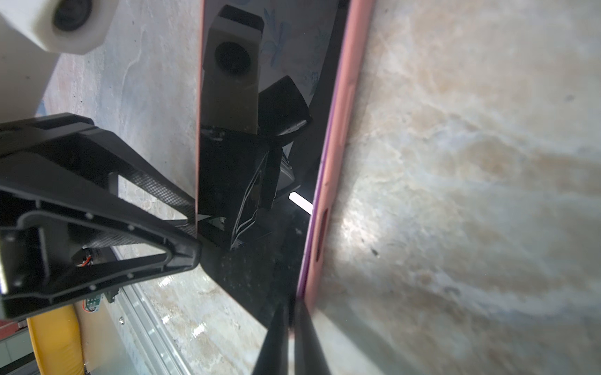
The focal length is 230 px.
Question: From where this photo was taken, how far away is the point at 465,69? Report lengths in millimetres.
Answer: About 61 millimetres

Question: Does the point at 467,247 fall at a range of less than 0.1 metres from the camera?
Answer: Yes

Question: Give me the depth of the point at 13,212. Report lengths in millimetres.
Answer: About 80 millimetres

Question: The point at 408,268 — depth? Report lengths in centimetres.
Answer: About 7.9 centimetres

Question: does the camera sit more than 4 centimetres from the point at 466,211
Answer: Yes

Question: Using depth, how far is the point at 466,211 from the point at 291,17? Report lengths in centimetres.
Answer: About 8.1 centimetres

